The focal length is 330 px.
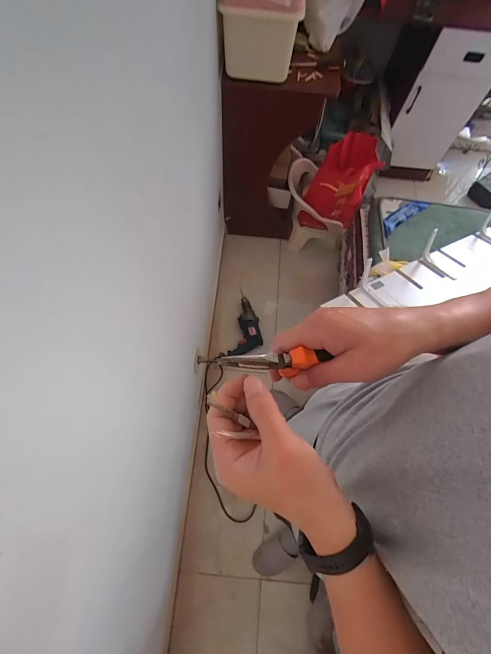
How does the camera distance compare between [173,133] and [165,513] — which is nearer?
[165,513]

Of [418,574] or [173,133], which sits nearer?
[418,574]

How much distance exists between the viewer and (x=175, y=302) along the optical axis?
1808 mm

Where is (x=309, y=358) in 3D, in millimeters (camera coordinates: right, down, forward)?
(61, 30, 316)

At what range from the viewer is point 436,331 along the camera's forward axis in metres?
0.30

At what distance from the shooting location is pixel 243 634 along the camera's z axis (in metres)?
1.22

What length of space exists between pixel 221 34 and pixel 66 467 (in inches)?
64.19

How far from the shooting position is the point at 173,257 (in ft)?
5.82

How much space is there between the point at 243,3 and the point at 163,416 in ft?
5.20

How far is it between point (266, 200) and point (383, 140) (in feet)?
2.26

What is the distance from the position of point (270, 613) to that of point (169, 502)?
1.817ft

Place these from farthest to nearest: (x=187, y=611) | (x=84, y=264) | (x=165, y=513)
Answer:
1. (x=84, y=264)
2. (x=165, y=513)
3. (x=187, y=611)

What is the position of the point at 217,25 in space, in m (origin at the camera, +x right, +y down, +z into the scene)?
(-0.089, -0.971, 1.066)

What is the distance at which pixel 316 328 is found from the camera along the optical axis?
0.971 feet

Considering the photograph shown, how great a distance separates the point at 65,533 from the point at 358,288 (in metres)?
1.32

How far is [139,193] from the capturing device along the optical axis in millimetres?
1680

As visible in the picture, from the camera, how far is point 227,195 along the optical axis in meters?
1.95

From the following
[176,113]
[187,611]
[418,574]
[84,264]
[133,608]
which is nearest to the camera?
[418,574]

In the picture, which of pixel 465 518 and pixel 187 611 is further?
pixel 187 611

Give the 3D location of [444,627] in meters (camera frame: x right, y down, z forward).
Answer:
(0.125, 0.188, 0.207)

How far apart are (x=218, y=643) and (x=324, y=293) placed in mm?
1539

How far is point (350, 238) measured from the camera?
1.48m

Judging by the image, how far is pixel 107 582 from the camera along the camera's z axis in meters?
1.09
